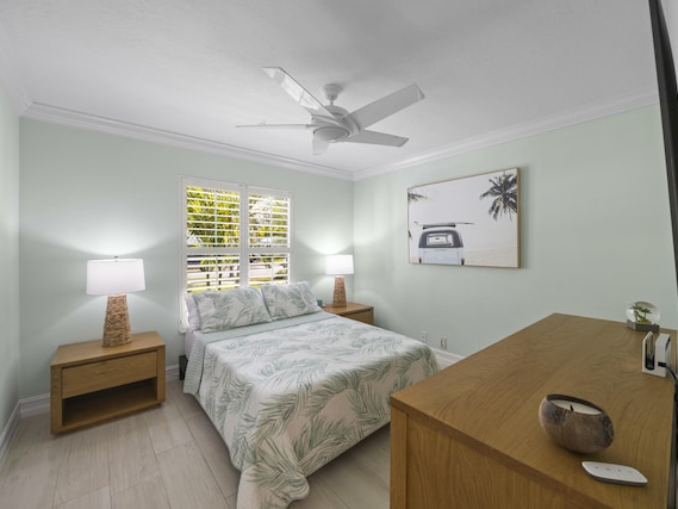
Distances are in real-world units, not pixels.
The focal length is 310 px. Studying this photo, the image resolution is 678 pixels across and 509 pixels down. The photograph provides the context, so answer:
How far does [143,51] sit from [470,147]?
2.86 meters

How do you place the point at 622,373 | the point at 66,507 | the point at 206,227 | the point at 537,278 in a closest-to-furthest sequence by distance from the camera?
the point at 622,373 → the point at 66,507 → the point at 537,278 → the point at 206,227

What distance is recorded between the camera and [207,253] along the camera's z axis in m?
3.39

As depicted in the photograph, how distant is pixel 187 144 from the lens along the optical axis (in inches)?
127

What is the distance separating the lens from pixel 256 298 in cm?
327

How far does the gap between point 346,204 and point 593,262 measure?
2981 mm

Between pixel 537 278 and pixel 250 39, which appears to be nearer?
pixel 250 39

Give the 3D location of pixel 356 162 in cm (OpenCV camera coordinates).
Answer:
(24, -119, 403)

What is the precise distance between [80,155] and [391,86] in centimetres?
267

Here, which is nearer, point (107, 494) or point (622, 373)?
point (622, 373)

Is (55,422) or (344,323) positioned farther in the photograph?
(344,323)

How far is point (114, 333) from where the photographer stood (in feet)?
8.47

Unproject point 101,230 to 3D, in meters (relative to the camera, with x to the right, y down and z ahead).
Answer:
(-2.10, -0.21, 2.81)

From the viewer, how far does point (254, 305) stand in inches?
126

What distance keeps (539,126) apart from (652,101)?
28.2 inches

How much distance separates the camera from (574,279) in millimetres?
2592

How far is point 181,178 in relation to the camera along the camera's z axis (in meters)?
3.22

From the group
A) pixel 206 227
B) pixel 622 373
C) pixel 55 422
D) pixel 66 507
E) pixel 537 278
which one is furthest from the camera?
pixel 206 227

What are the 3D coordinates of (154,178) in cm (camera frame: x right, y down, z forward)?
(-179, -74, 307)

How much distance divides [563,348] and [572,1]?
1.61m

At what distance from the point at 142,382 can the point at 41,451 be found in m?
0.84

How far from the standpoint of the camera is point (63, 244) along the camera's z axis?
8.72 feet

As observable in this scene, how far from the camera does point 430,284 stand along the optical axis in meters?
3.64
